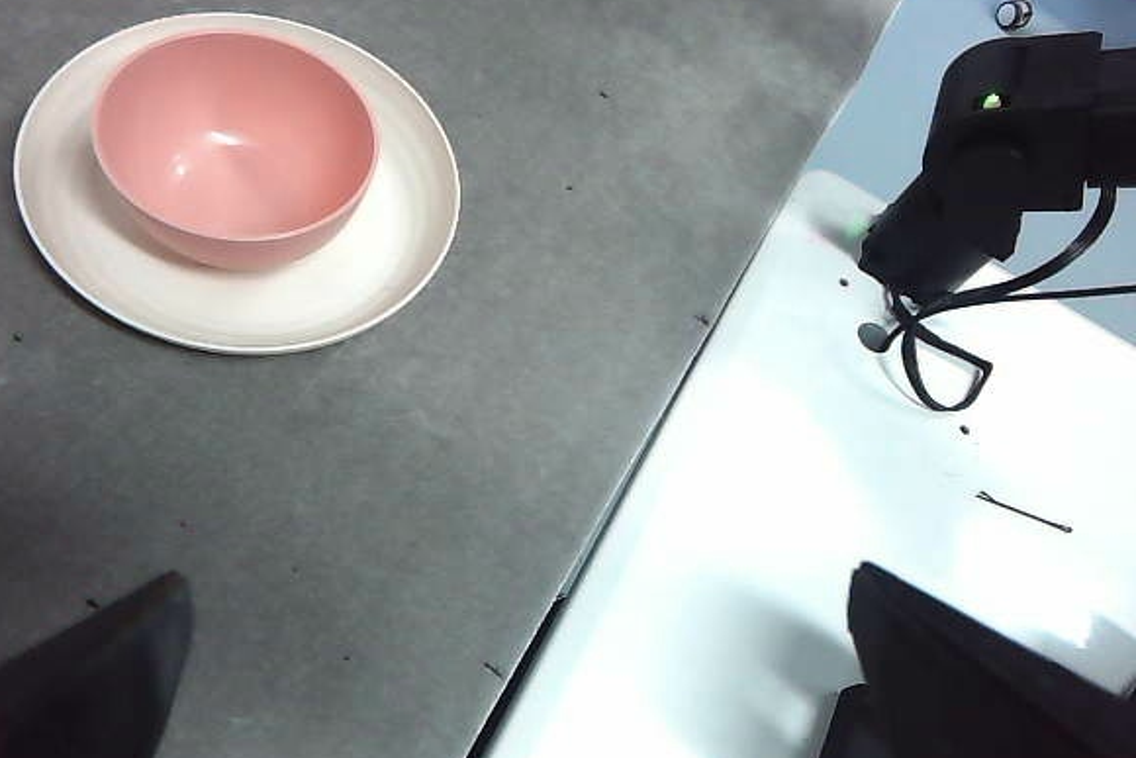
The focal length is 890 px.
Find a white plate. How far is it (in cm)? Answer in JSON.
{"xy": [306, 304], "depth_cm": 41.7}
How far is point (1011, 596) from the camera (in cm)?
44.7
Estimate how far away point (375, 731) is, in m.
0.345
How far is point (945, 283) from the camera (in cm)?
47.9
